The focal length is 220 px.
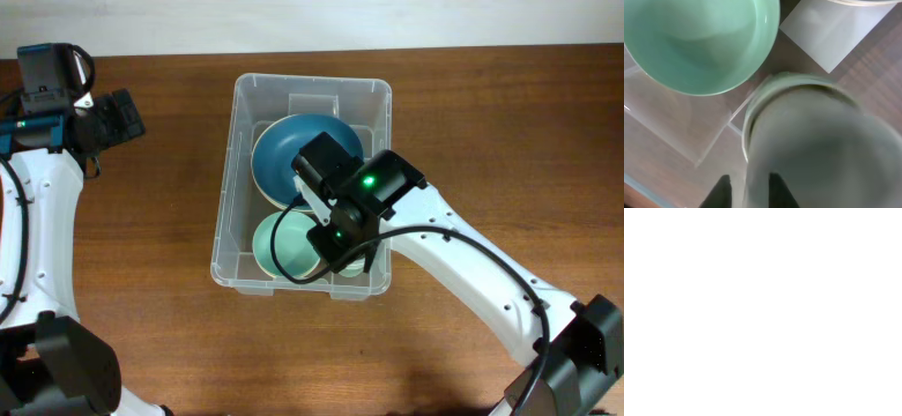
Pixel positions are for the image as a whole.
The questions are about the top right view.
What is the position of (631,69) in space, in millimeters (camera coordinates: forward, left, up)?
(229, 147, 39)

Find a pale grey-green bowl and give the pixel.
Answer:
(833, 155)

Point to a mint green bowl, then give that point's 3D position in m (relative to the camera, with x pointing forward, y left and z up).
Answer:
(694, 38), at (0.197, 0.064, 0.062)

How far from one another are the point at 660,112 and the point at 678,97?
3.0 cm

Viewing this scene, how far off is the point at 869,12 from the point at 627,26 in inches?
8.57

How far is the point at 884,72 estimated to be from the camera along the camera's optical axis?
23.9cm

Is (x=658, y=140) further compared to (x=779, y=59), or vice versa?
(x=658, y=140)

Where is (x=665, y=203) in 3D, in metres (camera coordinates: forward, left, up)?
(0.283, 0.135, -0.138)

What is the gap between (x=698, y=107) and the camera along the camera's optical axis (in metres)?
0.244

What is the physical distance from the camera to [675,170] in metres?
0.269

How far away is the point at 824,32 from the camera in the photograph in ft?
0.726

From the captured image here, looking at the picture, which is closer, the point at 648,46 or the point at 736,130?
the point at 648,46

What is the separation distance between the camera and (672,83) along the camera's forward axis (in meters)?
0.167

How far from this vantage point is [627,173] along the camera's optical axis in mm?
269

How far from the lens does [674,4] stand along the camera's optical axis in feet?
0.612

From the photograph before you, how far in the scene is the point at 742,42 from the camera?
20.0cm

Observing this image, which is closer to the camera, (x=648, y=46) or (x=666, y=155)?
(x=648, y=46)

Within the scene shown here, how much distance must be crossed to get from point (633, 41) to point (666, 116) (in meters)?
0.109

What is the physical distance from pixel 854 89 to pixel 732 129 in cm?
14.3
